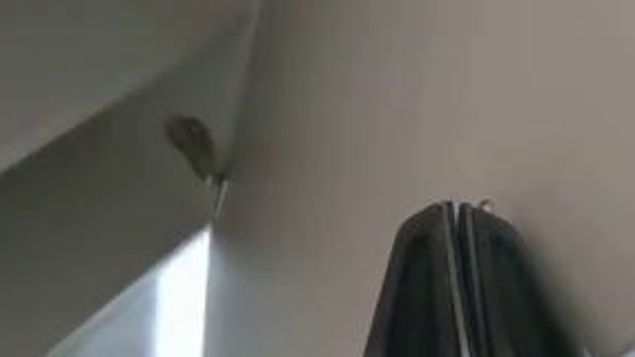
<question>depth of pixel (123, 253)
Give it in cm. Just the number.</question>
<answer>68.1</answer>
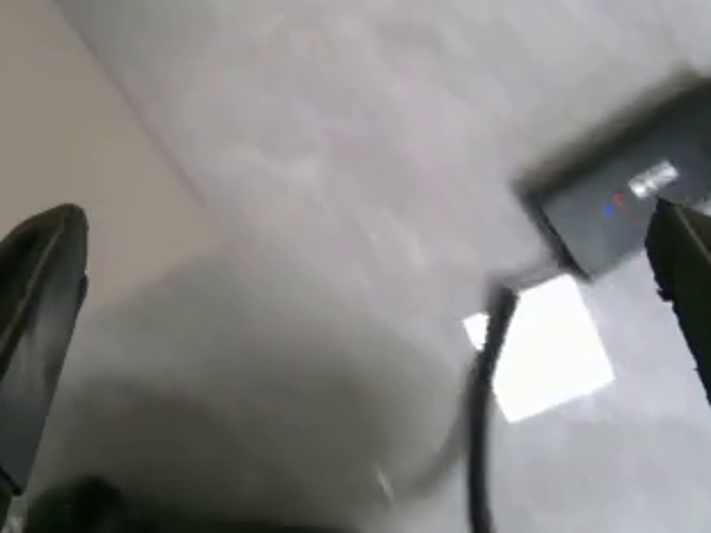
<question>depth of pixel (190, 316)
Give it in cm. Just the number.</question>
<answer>71.9</answer>
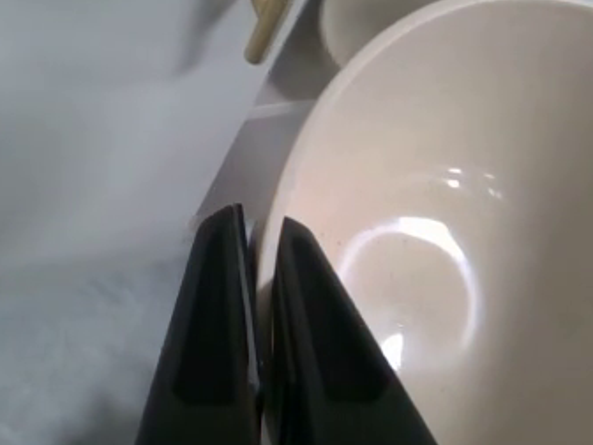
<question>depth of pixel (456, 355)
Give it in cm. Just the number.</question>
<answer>17.5</answer>
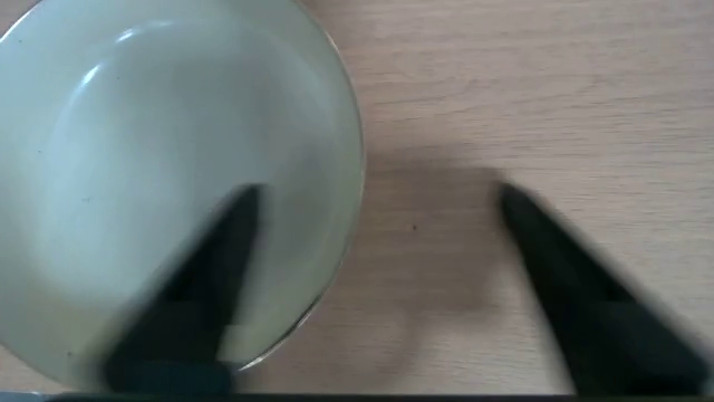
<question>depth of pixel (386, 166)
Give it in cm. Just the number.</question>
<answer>12.5</answer>
